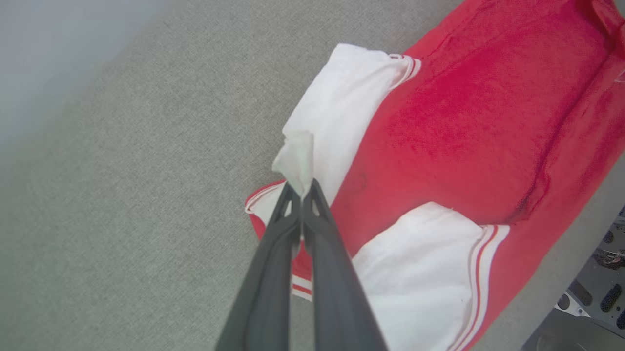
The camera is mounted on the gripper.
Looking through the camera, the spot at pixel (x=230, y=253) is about 8.1in away.
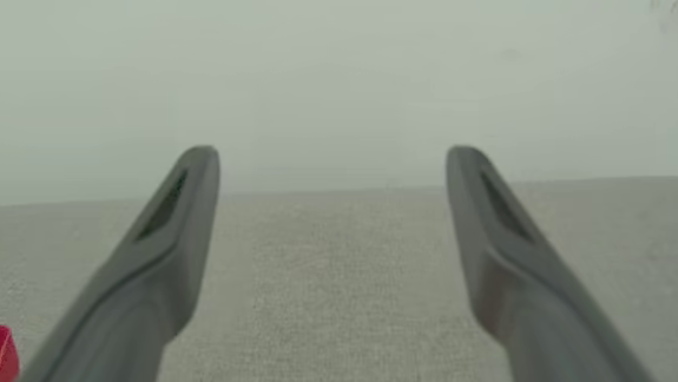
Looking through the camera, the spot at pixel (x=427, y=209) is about 18.8in away.
